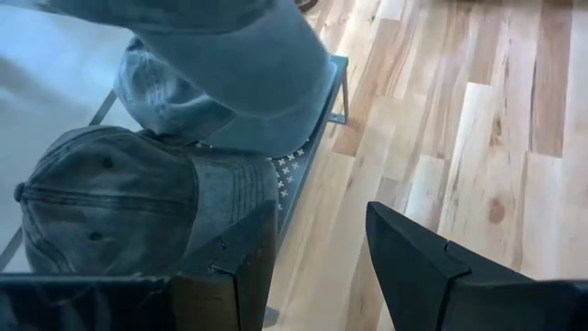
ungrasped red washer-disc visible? nope
